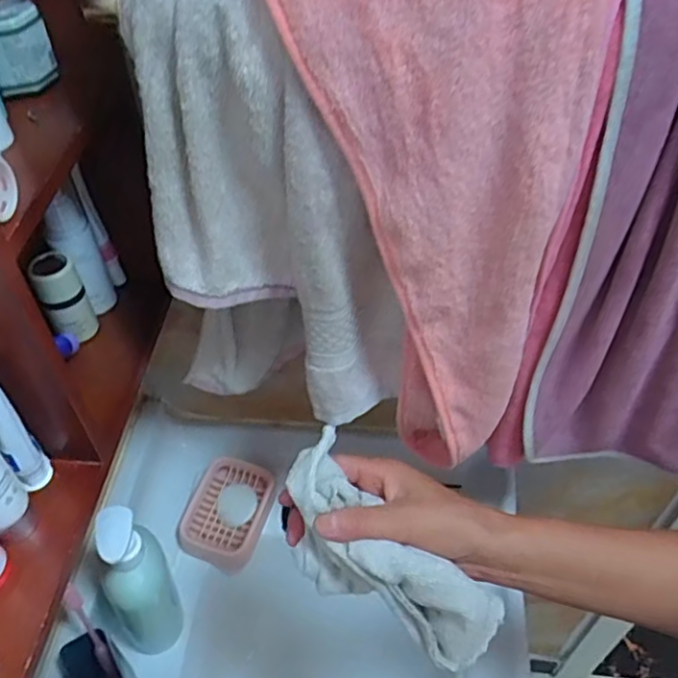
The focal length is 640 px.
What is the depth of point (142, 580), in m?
0.608
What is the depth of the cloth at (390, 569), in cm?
42.1
